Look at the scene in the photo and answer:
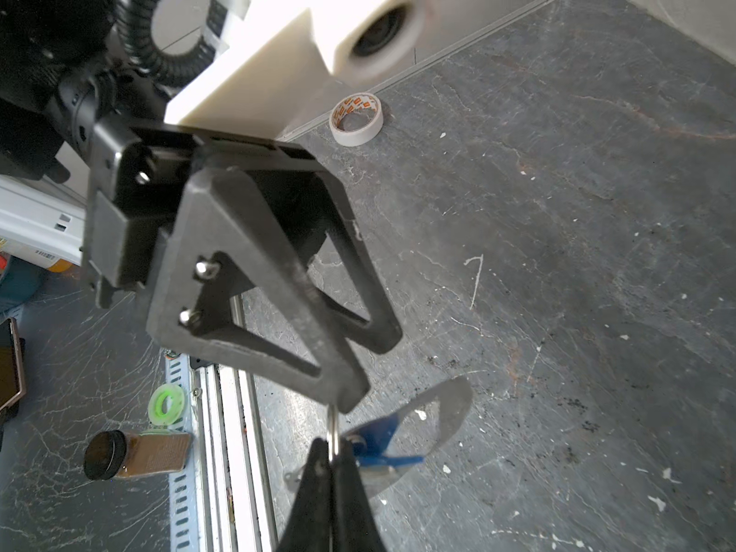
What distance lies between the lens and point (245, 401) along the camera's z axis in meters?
0.391

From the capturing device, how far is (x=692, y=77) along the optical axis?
0.448 m

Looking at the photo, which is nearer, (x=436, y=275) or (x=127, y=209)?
(x=127, y=209)

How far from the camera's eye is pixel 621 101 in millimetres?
455

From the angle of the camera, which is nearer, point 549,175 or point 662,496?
point 662,496

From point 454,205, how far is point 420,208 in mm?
45

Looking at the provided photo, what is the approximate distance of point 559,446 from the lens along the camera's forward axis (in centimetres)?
31.9

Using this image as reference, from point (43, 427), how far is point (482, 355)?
653 mm

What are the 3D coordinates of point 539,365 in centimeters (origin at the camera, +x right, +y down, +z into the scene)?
(17.8, 8.8, 34.9)

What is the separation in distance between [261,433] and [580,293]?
1.319ft

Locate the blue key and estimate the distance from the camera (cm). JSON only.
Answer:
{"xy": [376, 433], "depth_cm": 10.2}

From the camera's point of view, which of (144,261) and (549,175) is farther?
(549,175)

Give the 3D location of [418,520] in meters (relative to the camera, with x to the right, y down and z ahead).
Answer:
(0.049, 0.227, 0.314)

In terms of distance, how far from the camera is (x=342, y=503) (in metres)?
0.067

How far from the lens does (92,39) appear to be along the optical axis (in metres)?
0.104

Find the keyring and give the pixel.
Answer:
(332, 430)

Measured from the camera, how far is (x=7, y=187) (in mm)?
268

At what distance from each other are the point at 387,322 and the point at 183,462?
1.284 ft

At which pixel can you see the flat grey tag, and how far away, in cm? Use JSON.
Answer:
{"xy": [441, 415], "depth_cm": 34.7}

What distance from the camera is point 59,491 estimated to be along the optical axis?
1.266ft
